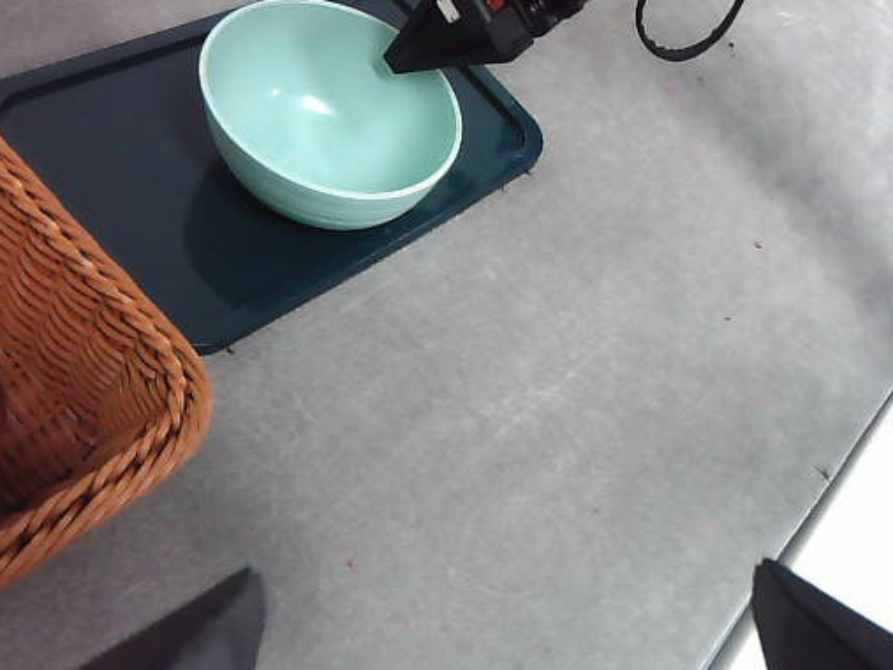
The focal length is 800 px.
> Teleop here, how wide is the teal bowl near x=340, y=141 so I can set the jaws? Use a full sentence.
To grasp the teal bowl near x=340, y=141, the gripper must open about 11.8cm.
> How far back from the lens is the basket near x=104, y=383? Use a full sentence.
Looking through the camera, the basket near x=104, y=383 is about 29.9cm away.
